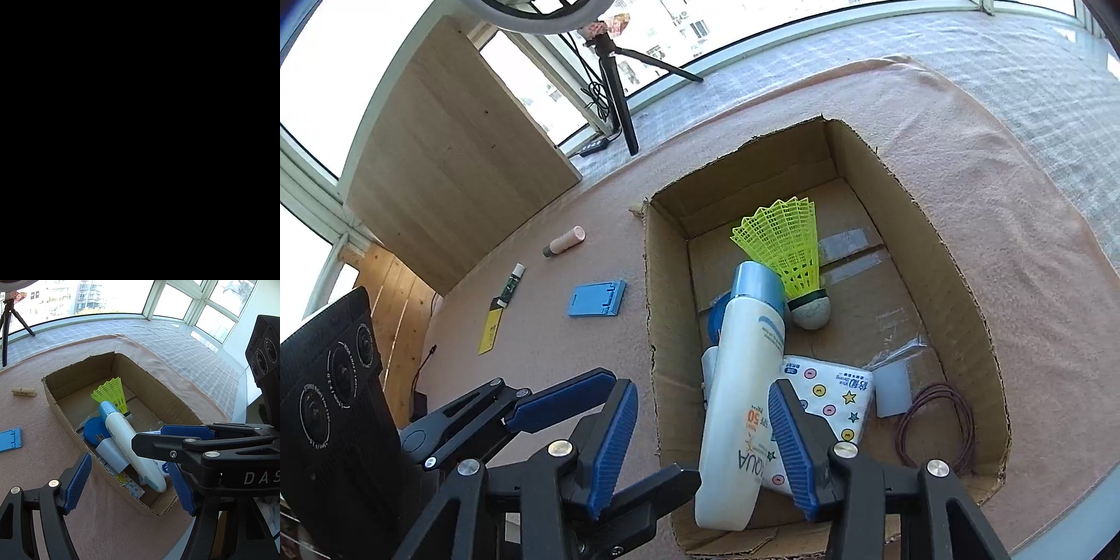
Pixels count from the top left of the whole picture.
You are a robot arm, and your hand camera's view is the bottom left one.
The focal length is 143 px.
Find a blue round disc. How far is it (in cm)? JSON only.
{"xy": [93, 429], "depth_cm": 21.8}
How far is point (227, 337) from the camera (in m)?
1.002
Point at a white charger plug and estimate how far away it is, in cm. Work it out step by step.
Position in the image: (111, 455)
Opposite edges: (101, 441), (125, 467)
Apparent span = √((125 - 101)² + (467 - 441)²) = 35 px
Physical span ≈ 4.7 cm
Distance = focal length · physical span / apparent span = 143 · 4.7 / 35 = 19.2 cm
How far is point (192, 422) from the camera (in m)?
0.240
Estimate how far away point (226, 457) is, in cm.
4.8
